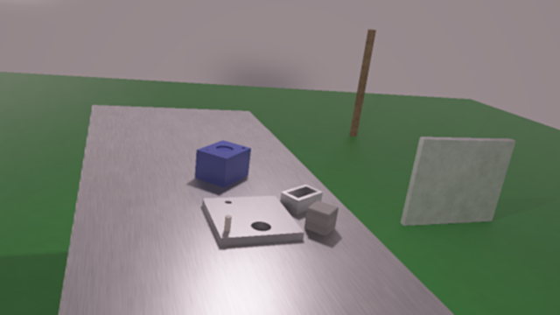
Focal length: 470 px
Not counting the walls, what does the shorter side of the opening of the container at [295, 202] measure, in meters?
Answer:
0.032
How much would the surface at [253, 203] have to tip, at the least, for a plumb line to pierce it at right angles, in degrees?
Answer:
0
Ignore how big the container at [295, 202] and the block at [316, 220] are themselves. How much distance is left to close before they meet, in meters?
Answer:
0.037
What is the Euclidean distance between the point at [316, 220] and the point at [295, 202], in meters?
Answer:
0.079
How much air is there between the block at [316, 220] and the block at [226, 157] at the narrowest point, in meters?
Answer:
0.213
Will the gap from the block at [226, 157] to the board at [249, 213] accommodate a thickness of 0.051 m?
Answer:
Yes
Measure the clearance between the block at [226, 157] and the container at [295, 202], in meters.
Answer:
0.131
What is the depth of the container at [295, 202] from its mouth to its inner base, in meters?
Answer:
0.023
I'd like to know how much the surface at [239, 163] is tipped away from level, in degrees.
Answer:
90
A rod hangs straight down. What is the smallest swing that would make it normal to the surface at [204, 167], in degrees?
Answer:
90
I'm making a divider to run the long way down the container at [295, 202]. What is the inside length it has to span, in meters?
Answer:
0.062
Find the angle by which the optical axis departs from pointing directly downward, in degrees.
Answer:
71
